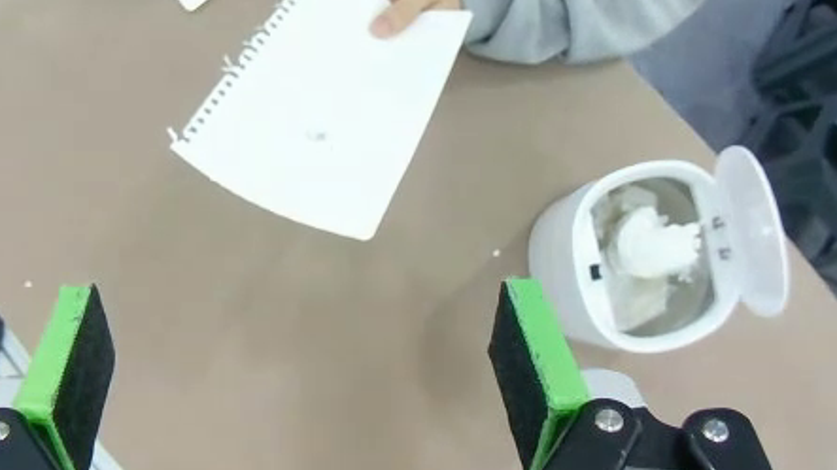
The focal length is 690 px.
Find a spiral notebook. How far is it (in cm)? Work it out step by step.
Pixel: (312, 121)
Edges: (240, 54), (423, 135)
Size in the image = sqrt((423 - 240)^2 + (135 - 54)^2) = 200 px
Actual size: about 13.3 cm
Distance = focal length * actual size / size in the image = 690 * 13.3 / 200 = 45.9 cm
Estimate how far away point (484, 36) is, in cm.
57.5
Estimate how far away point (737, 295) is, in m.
0.44
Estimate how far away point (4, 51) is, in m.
0.63
